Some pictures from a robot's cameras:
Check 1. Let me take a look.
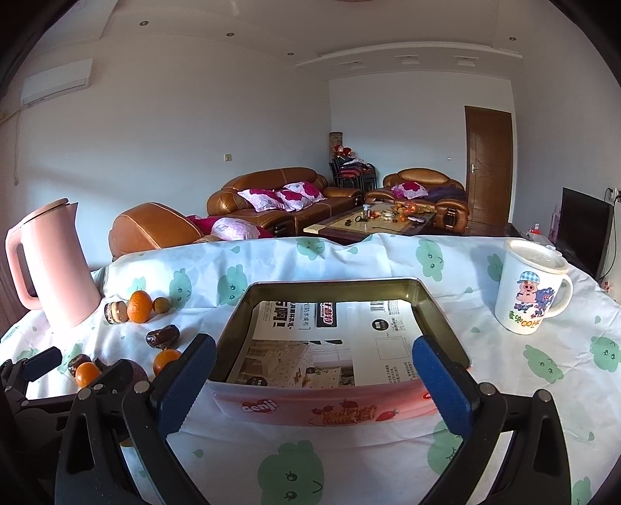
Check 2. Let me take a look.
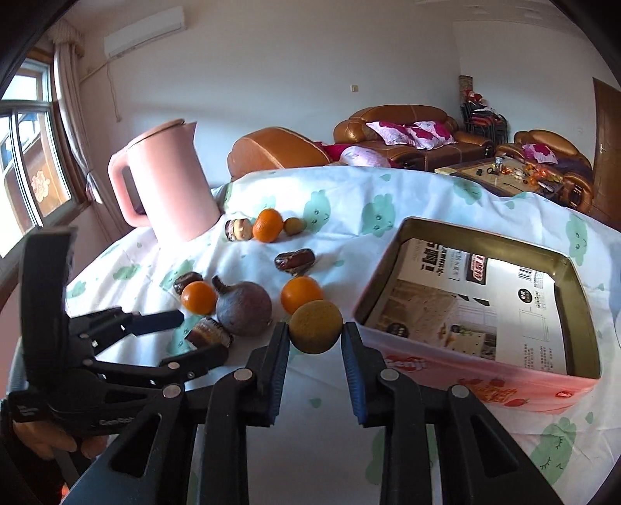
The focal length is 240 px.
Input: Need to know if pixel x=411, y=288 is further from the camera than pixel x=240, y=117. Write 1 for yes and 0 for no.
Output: 0
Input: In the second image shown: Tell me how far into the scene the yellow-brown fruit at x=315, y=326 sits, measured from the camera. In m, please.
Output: 0.11 m
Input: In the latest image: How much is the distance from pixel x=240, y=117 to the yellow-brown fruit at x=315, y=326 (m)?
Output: 2.42 m
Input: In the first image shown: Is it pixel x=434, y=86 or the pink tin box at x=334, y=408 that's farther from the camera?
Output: pixel x=434, y=86
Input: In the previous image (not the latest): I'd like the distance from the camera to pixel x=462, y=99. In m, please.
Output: 2.74 m
